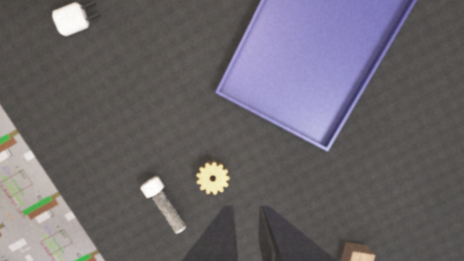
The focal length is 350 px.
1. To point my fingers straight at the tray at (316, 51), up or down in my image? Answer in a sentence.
Going by the hand-eye camera, the hand must shift toward the tray up.
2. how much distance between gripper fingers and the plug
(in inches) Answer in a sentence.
Distance from the claw tips to the plug is estimated at 13.8 inches.
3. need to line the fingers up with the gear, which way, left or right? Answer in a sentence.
Relative to my fingers, the gear is on my left.
